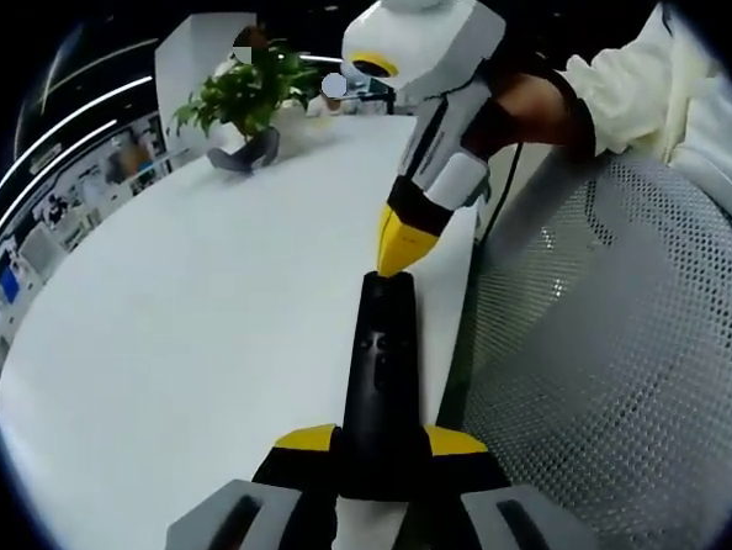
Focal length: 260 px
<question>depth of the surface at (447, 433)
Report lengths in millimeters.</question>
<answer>It's about 85 mm away.</answer>
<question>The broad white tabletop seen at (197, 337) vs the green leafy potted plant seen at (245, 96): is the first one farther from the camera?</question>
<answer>no</answer>
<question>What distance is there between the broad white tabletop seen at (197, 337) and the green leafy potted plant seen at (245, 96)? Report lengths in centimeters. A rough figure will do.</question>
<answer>Somewhere around 55 cm.</answer>
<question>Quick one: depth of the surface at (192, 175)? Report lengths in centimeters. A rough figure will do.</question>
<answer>It's roughly 62 cm from the lens.</answer>
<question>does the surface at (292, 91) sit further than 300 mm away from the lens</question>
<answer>yes</answer>
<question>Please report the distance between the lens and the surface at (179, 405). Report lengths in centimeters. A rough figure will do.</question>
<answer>Around 12 cm.</answer>
